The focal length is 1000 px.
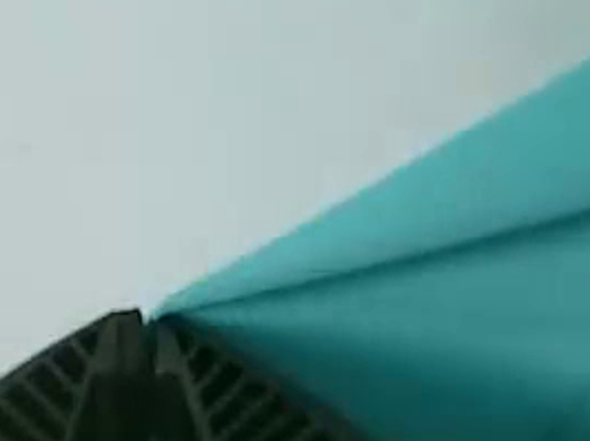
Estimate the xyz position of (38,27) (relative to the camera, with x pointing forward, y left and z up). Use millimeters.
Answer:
(474, 124, 94)

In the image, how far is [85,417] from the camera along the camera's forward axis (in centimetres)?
11.3

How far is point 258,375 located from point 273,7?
39.6 centimetres

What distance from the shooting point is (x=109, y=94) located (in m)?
0.508

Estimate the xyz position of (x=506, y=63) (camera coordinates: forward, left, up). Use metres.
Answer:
(0.545, -0.113, 0.085)

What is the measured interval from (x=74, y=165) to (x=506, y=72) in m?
0.239

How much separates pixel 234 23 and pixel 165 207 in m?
0.125

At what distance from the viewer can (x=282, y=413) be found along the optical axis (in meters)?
0.111

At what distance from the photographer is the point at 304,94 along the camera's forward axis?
534 mm

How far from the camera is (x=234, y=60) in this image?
0.510 meters

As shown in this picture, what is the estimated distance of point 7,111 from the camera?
1.649 ft

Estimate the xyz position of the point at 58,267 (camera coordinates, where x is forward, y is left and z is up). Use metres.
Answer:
(0.583, 0.140, -0.028)

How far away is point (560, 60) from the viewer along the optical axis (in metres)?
0.550

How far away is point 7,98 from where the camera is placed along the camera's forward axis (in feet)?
1.632

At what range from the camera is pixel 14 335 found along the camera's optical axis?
614 mm
